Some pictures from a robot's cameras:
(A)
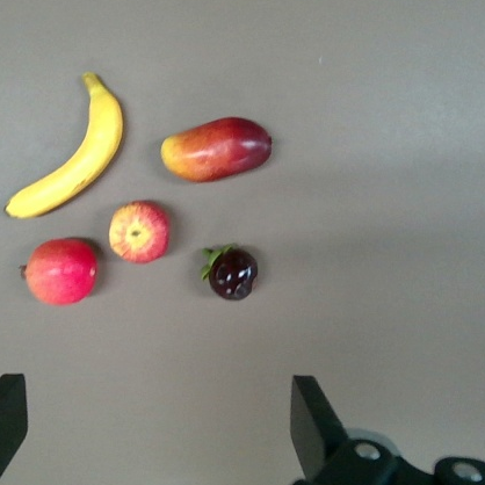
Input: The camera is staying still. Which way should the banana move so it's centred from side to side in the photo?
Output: right
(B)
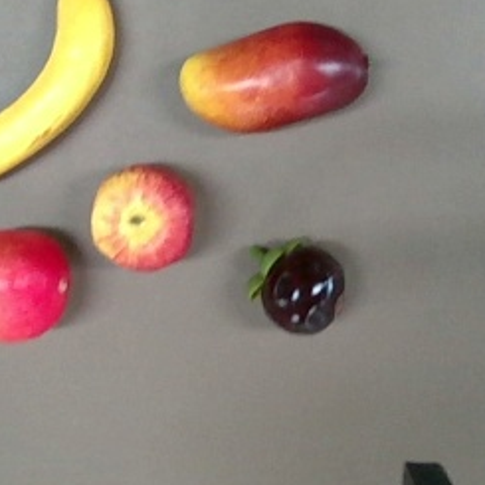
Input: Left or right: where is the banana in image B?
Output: left
